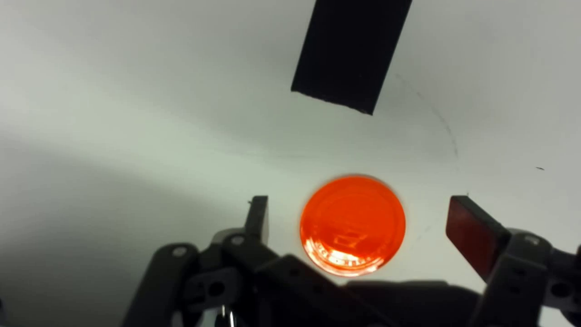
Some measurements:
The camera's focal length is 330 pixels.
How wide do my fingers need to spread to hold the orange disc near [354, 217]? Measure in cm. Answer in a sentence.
My estimate is 6.6 cm.

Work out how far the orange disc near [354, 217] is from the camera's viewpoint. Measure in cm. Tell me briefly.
Roughly 20.8 cm from the viewpoint.

